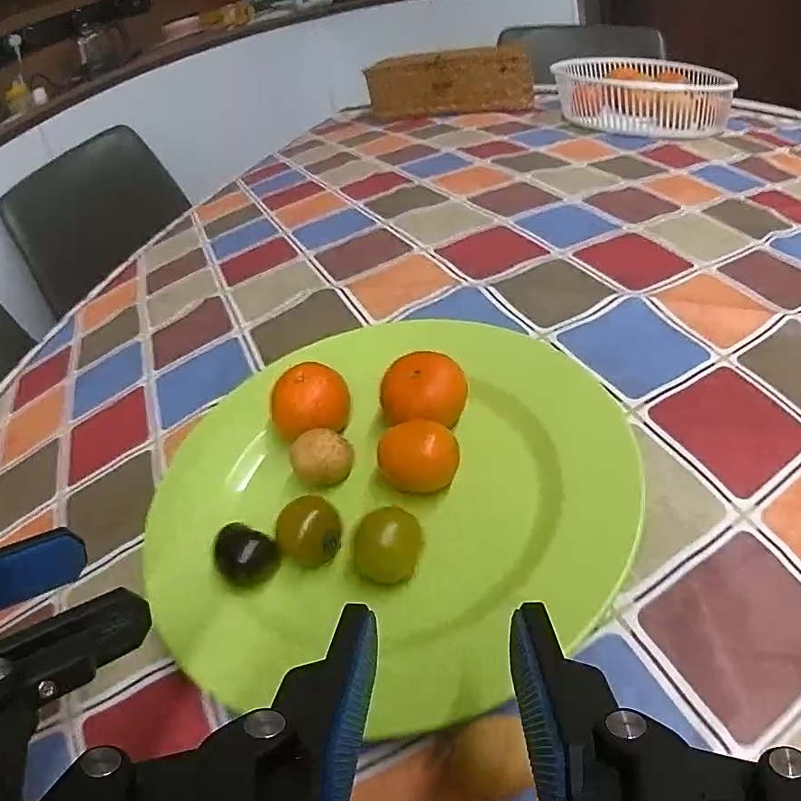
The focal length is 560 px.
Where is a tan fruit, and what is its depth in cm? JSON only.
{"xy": [322, 456], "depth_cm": 23.0}
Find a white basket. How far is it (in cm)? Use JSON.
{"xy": [693, 106], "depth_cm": 52.9}
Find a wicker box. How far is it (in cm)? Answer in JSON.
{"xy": [462, 78], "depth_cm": 66.2}
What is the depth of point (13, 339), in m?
0.638
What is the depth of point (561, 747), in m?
0.077
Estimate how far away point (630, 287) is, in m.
0.326
